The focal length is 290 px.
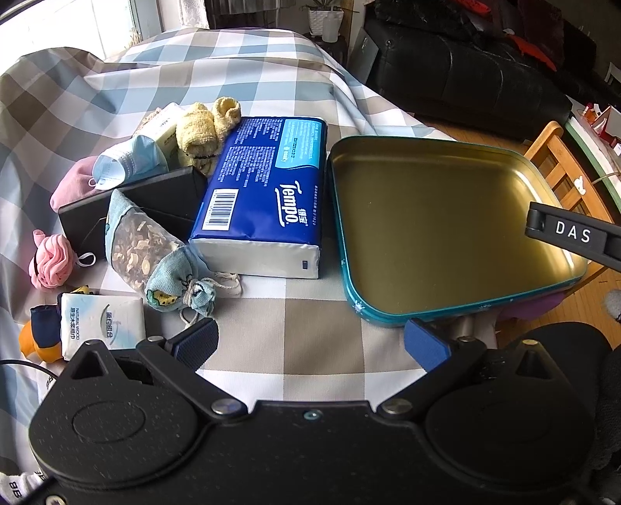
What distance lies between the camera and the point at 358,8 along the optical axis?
86.9 centimetres

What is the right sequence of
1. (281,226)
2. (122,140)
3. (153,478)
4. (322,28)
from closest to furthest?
(153,478), (281,226), (122,140), (322,28)

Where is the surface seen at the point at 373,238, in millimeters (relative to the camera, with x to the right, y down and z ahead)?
(56, -13, 266)

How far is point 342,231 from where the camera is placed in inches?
9.14

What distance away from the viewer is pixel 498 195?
0.310m

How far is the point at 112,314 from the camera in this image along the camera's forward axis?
0.595 ft

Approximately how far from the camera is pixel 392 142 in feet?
1.000

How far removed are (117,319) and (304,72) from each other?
1.550 feet

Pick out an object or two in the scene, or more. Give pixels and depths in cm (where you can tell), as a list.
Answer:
- pink cloth flower (51, 260)
- orange toy (39, 342)
- blue Tempo tissue pack (264, 194): 21.3 cm
- herb sachet (148, 256): 19.8 cm
- small white tissue pack (101, 326): 17.1 cm
- teal metal tray (446, 218): 28.4 cm

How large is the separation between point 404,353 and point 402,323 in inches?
1.07

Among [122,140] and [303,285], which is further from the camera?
[122,140]

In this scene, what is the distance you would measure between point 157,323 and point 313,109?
33.8cm

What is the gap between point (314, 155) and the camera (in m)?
0.238

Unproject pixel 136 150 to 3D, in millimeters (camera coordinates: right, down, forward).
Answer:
(-157, -91, 212)

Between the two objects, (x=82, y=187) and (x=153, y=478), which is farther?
(x=82, y=187)

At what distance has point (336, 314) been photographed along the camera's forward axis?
0.230 meters

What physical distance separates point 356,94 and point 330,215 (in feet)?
1.428

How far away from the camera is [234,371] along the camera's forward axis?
20.0 cm
